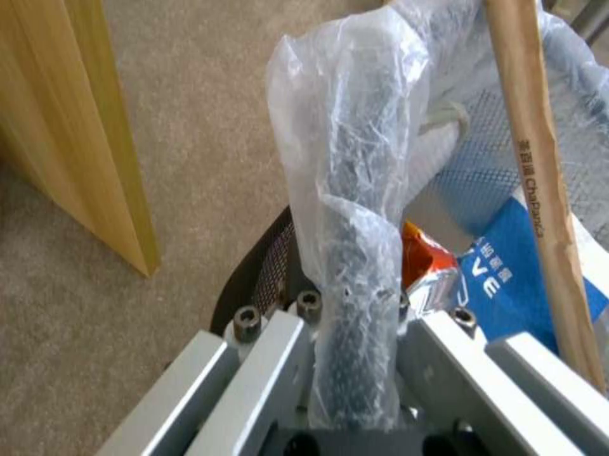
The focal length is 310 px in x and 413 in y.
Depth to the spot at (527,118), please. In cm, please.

It's roughly 11.9 cm from the lens.

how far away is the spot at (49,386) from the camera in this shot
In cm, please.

35.9 cm.

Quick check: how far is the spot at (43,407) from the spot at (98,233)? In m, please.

It's about 0.170 m.

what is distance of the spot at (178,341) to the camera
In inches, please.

It's roughly 16.4 in from the lens.

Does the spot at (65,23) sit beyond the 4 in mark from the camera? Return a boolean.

true

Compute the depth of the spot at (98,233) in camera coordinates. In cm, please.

Roughly 43.0 cm from the viewpoint.

